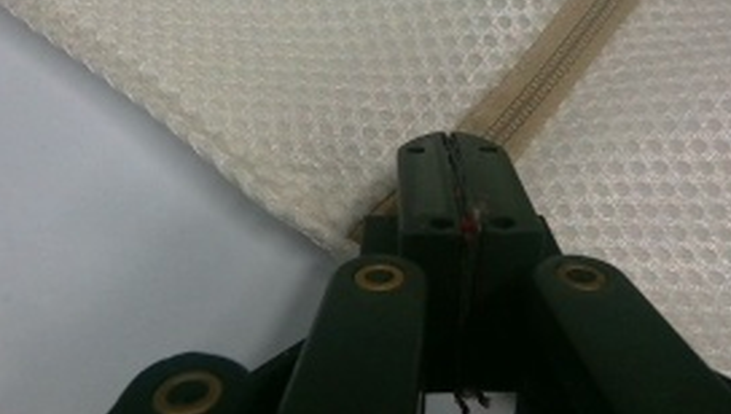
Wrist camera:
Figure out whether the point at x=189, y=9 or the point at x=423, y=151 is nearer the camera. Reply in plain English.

The point at x=423, y=151 is in front.

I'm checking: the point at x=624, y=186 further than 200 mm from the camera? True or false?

false

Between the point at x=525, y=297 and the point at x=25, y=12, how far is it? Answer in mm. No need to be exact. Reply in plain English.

Just about 129 mm.

